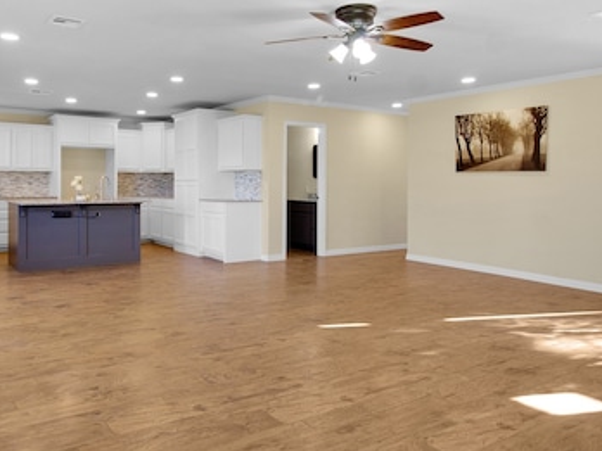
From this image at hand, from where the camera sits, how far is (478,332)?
4639 millimetres

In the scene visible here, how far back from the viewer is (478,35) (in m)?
4.93

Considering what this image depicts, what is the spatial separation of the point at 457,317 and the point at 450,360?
1.32 metres

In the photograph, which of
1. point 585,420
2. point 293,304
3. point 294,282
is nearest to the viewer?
point 585,420

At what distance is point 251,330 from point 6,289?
3.16 m

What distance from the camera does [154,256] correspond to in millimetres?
8598

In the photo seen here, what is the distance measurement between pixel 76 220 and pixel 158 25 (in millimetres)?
3803

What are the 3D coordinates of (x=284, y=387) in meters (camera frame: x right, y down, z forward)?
(-0.11, 0.96, 3.23)

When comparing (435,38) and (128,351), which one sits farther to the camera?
(435,38)

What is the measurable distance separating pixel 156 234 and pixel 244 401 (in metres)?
7.78

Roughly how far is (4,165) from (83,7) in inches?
238

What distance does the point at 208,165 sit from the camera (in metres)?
8.76

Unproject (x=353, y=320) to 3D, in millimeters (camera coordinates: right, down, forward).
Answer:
(443, 836, 4876)

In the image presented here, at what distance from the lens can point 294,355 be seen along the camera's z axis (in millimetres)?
3838

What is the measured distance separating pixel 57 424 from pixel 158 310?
2.40m

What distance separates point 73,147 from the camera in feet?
31.2

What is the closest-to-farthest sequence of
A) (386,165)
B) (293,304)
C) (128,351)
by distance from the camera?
(128,351) < (293,304) < (386,165)

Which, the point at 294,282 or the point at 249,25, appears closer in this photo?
the point at 249,25

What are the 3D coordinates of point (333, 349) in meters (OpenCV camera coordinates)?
(0.21, 0.90, 4.00)

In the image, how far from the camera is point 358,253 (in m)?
9.33

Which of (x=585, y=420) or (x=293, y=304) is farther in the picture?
(x=293, y=304)

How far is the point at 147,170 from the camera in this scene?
10.4 metres

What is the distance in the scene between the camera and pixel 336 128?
8.94 meters
